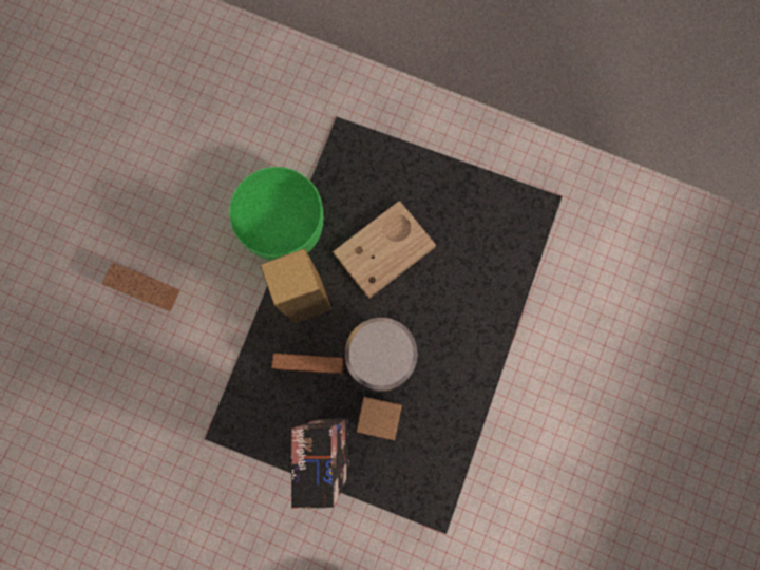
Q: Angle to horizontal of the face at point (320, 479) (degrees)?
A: 0
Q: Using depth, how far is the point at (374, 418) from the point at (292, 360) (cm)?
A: 11
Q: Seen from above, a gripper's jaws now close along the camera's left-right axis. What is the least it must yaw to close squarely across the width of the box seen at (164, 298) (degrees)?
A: 67
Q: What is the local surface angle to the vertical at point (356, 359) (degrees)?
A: 89
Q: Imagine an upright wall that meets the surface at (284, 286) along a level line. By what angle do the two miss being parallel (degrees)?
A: 90
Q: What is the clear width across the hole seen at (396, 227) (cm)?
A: 3
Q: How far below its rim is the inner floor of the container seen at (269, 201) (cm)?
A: 5
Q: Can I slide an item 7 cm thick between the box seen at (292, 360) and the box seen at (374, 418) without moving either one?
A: No.
